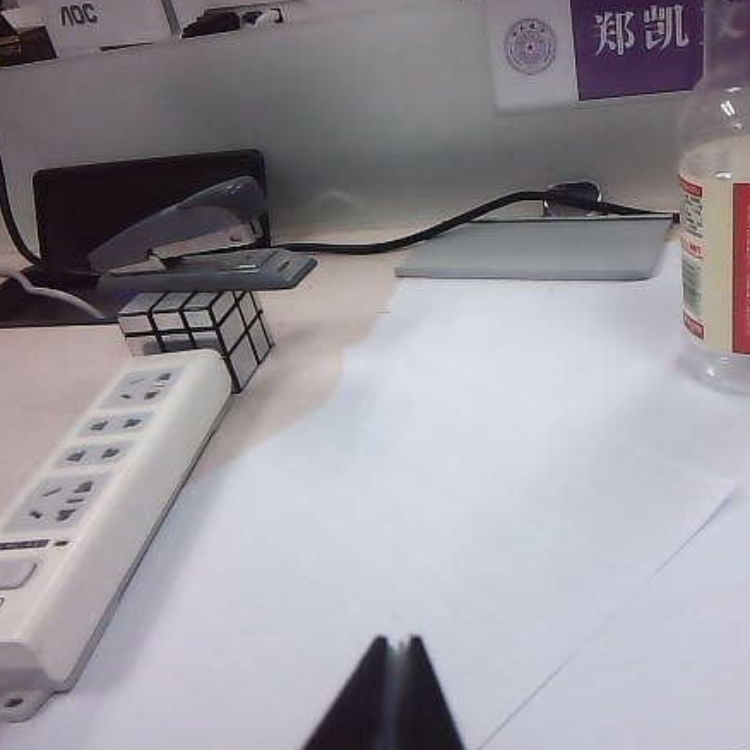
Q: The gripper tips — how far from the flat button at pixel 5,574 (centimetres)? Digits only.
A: 26.4
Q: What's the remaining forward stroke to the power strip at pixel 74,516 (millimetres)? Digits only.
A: 170
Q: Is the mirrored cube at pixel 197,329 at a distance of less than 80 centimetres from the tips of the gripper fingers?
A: yes
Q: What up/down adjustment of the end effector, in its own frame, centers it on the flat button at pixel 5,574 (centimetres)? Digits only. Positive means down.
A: +14.7
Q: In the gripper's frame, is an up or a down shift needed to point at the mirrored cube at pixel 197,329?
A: down
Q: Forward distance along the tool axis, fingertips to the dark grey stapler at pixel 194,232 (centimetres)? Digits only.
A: 33.3
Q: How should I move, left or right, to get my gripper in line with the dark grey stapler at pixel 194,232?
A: left
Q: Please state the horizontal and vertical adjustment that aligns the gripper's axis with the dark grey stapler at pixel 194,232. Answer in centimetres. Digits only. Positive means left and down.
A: +14.9, +9.0
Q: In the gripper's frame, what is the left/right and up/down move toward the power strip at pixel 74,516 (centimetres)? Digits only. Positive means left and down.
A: +15.5, +14.5
